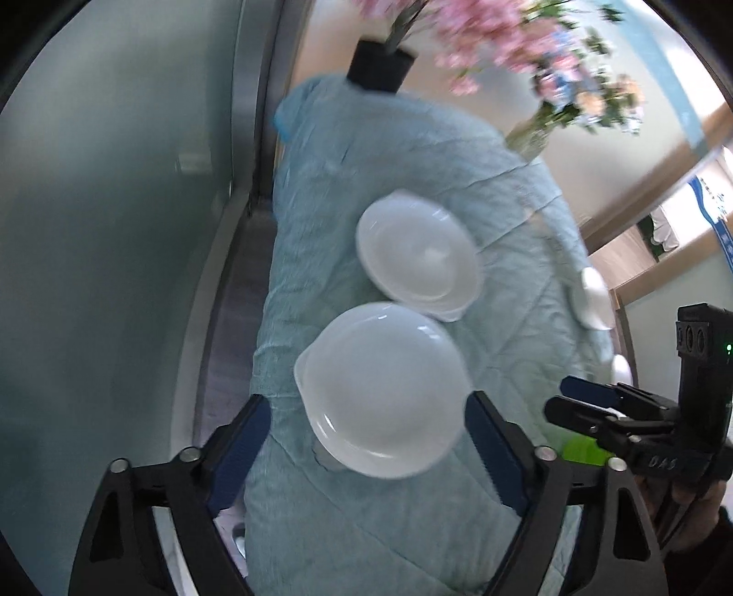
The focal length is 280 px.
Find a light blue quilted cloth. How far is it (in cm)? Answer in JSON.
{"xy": [324, 532], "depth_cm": 16.2}
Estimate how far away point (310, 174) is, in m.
0.280
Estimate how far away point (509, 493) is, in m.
0.063
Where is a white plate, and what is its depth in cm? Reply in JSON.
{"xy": [416, 251], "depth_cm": 28.0}
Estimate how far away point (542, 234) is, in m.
0.392
